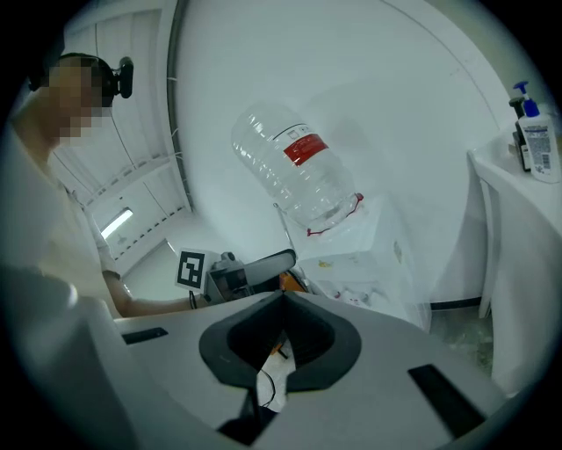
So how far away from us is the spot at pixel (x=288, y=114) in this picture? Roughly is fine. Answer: 32 cm
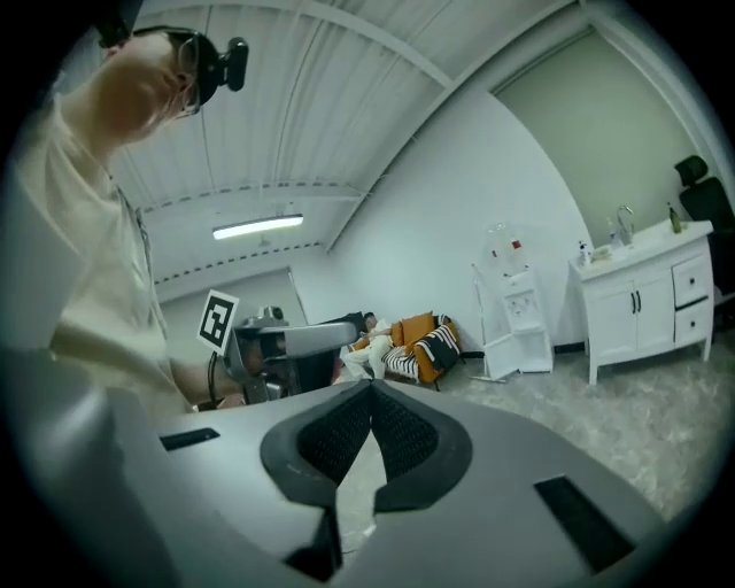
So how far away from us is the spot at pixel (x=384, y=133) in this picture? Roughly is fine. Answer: 167 cm
